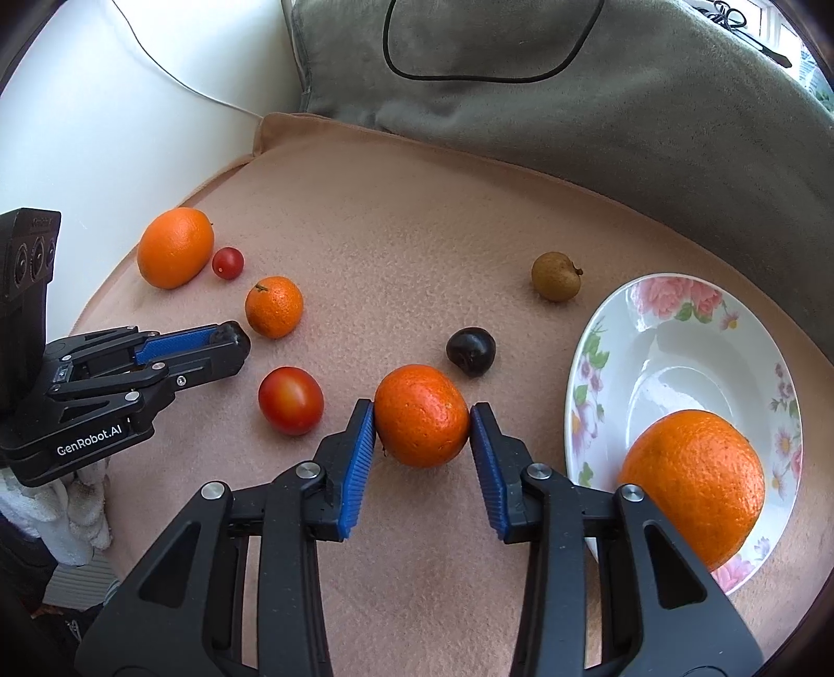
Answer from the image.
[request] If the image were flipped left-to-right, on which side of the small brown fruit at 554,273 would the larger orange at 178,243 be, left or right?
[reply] right
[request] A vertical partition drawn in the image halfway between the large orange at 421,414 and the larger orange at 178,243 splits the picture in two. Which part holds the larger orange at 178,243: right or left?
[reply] left
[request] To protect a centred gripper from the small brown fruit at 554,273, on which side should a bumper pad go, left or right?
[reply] right
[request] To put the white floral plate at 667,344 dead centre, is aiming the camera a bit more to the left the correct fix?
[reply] no
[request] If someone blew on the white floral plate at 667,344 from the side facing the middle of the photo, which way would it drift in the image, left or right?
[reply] right
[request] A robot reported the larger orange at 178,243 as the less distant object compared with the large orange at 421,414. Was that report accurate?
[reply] no
